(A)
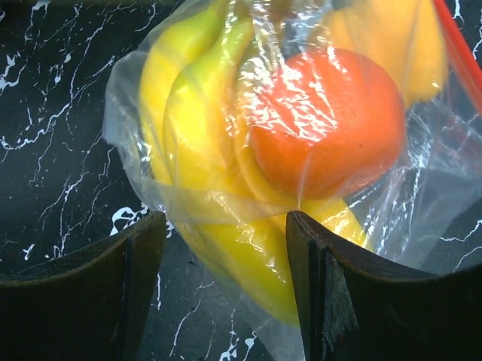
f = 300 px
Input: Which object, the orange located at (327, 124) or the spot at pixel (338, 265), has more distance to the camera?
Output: The orange located at (327, 124).
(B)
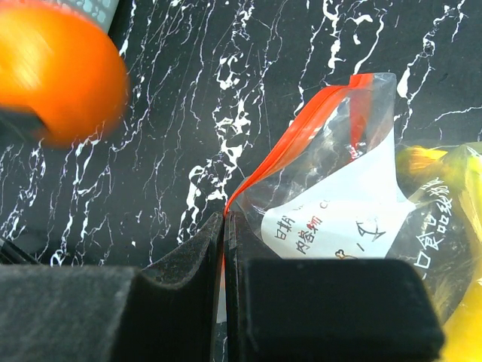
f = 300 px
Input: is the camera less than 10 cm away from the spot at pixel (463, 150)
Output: Nope.
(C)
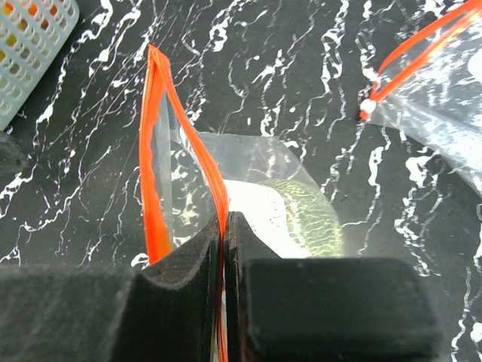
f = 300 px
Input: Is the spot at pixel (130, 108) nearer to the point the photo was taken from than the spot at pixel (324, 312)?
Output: Nope.
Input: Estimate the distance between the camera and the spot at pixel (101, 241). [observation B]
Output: 39.7 cm.
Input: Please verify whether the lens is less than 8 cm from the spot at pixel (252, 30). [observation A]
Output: Nope.
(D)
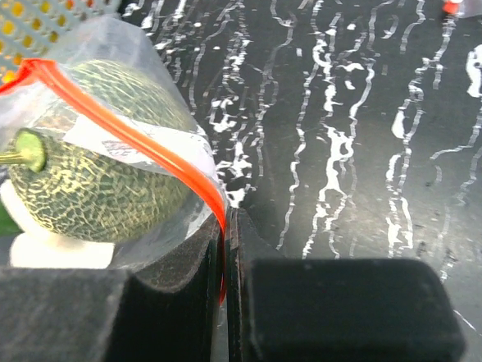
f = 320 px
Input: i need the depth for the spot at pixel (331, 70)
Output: 33.4 cm.
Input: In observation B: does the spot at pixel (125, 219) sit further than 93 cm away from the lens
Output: Nope.
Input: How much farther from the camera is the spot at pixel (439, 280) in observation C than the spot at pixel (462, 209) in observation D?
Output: 7.1 cm.
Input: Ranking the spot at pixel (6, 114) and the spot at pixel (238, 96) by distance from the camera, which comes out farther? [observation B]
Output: The spot at pixel (238, 96).
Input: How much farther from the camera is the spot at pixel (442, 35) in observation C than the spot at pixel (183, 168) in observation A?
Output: 18.0 cm.
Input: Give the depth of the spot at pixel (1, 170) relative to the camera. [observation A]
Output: 27.9 cm.
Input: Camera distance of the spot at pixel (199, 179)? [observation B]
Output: 34.0 cm.
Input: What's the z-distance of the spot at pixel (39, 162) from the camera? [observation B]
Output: 48.1 cm.
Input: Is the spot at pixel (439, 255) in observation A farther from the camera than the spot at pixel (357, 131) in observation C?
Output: Nope.
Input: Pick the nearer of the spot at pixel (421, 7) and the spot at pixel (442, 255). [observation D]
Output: The spot at pixel (442, 255).
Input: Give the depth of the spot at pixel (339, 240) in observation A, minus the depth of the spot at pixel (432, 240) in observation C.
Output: -25.0 cm.
